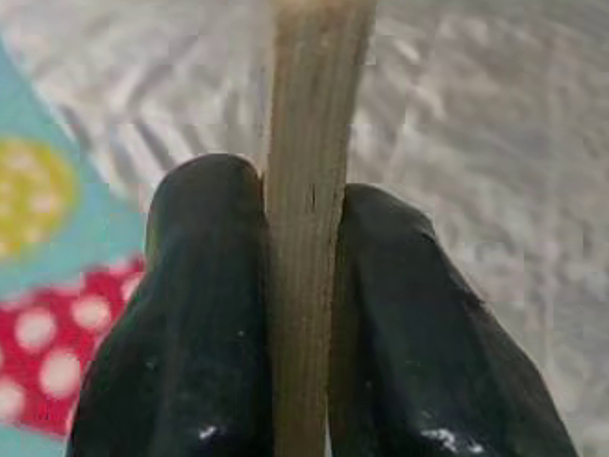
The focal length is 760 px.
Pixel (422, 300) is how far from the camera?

7.1 centimetres

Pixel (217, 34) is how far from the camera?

64.2 centimetres

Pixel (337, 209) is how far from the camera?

8.1 centimetres

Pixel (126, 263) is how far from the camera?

38.8 centimetres

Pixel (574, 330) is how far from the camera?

37.0 centimetres

